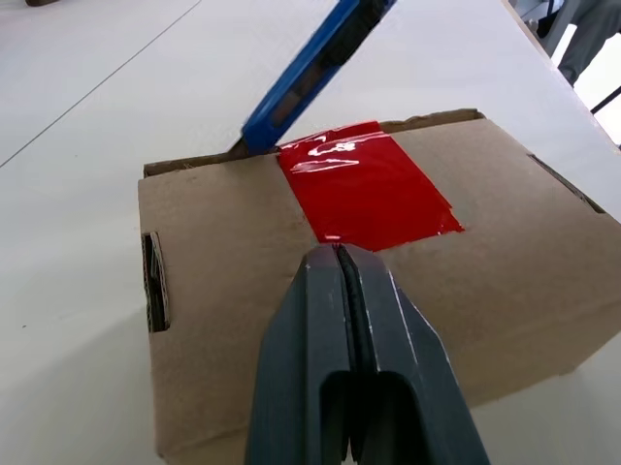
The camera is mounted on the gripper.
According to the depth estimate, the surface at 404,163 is 5.6 inches from the camera.
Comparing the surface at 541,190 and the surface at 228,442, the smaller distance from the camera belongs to the surface at 228,442.
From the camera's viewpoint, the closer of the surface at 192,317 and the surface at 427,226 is the surface at 192,317.
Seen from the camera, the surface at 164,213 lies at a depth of 5.0 inches.
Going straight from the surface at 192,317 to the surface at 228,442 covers 1.2 inches.
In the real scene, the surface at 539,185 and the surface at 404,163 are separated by 1.8 inches, point to point.
